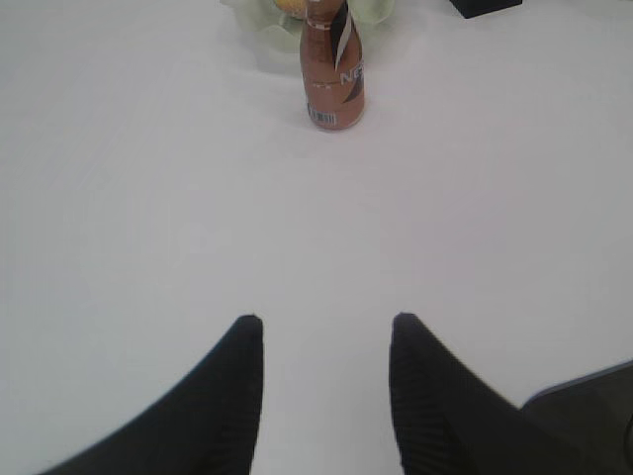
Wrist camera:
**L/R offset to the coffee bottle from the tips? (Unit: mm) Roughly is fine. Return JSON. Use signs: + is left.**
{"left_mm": -11}

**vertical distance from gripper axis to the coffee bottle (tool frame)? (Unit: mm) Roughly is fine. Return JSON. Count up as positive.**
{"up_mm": 39}

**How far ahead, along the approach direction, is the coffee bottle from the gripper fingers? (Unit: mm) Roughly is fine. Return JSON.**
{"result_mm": 349}

